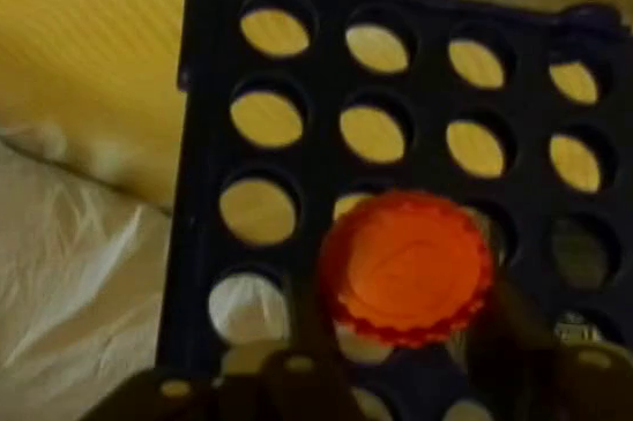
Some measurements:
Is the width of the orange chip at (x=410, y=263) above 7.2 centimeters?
nope
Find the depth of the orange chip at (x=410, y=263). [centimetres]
15.1 centimeters
